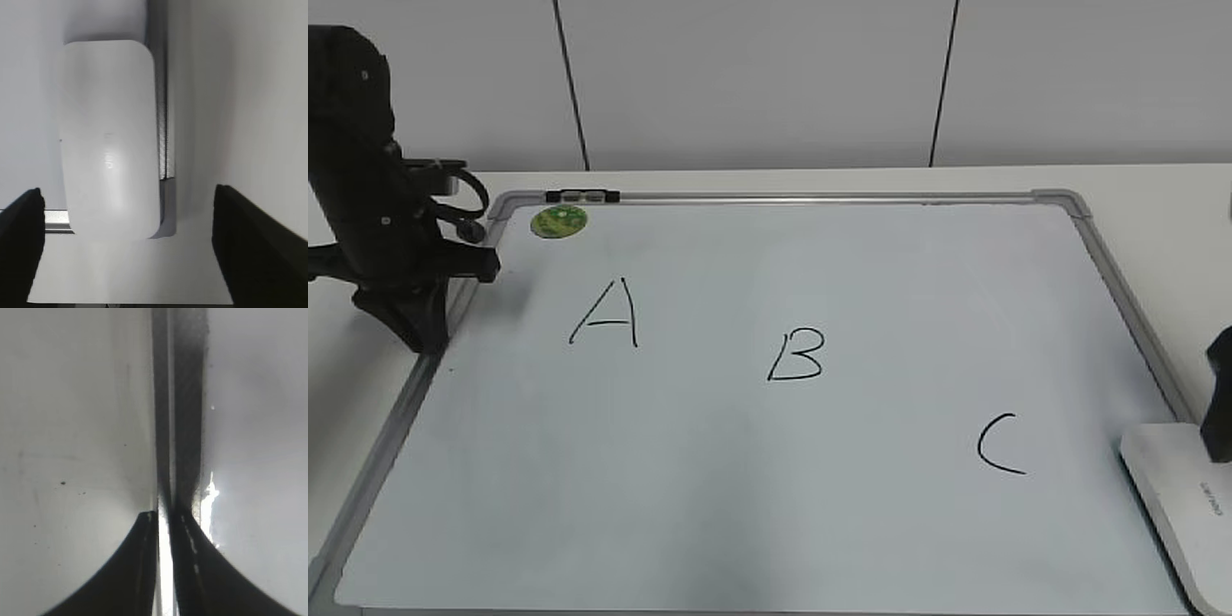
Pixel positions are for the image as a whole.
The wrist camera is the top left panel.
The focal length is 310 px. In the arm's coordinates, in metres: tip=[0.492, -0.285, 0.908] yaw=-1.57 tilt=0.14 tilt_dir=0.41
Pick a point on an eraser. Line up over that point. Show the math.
Eraser: pixel (106, 138)
Going straight down, the gripper lands at: (132, 139)
Gap right in the picture ≈ -0.017 m
Gap up in the picture ≈ 0.001 m
Picture right, in the arm's axes = (cos(yaw), sin(yaw)) = (cos(-1.57), sin(-1.57)) = (0.001, -1.000)
Picture up, in the arm's axes = (-sin(yaw), cos(yaw)) = (1.000, 0.001)
Move = gap right · picture right + gap up · picture up = -0.017 · (0.001, -1.000) + 0.001 · (1.000, 0.001) = (0.001, 0.017) m
New position = tip + move = (0.492, -0.285) + (0.001, 0.017) = (0.493, -0.268) m
Length of the move = √(0.001² + 0.017²) = 0.017 m
Already lined up (within 0.02 m)? 0.017 < 0.02, so yes
